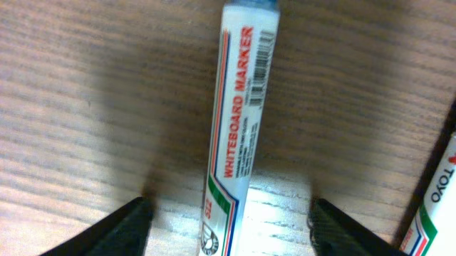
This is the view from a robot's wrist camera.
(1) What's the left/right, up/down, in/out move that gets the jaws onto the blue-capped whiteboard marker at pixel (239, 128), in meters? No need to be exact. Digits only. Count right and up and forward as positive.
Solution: 0.00, 0.04, -0.01
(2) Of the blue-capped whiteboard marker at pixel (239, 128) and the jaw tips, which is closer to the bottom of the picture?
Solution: the jaw tips
